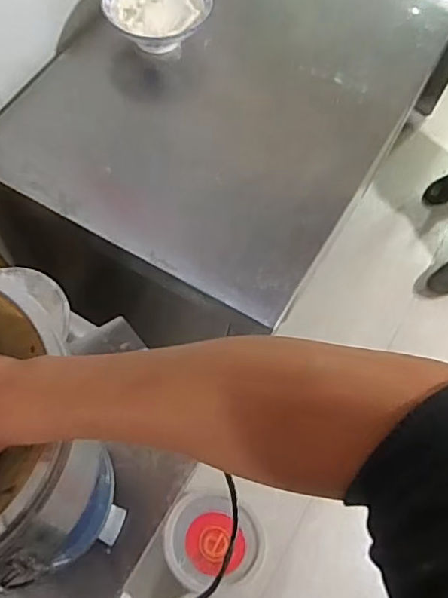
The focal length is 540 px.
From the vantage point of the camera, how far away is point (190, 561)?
1.183 metres

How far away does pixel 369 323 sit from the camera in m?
1.752

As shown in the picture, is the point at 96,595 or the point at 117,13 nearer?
the point at 96,595

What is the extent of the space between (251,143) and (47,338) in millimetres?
653

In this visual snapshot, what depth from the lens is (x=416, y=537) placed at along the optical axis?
21.7 cm

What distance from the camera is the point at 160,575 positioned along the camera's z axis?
51.45 inches

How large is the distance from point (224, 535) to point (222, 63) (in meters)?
0.983

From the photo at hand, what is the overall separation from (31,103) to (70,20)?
6.90 inches

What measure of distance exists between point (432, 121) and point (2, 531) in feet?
7.293

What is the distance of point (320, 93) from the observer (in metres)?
1.000

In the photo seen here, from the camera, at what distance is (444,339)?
178.8 centimetres

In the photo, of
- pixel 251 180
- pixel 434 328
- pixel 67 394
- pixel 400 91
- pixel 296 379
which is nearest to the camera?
pixel 296 379

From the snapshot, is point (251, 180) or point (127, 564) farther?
point (251, 180)

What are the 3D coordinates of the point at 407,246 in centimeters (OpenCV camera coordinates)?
(60.4, -16.2, 193.9)

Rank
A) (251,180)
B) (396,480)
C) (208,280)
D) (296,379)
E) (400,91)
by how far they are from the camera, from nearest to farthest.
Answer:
(396,480), (296,379), (208,280), (251,180), (400,91)

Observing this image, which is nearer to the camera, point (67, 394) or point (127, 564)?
point (67, 394)

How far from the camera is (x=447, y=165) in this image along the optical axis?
2.067m

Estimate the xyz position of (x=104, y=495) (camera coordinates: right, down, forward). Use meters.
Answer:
(-0.159, 0.259, 0.671)

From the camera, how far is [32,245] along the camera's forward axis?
112.1 centimetres

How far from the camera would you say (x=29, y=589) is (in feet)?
2.098

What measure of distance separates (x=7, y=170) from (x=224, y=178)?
14.42 inches

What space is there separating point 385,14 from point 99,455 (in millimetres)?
961

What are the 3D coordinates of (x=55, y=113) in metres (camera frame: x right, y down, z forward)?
(-0.313, -0.332, 0.975)
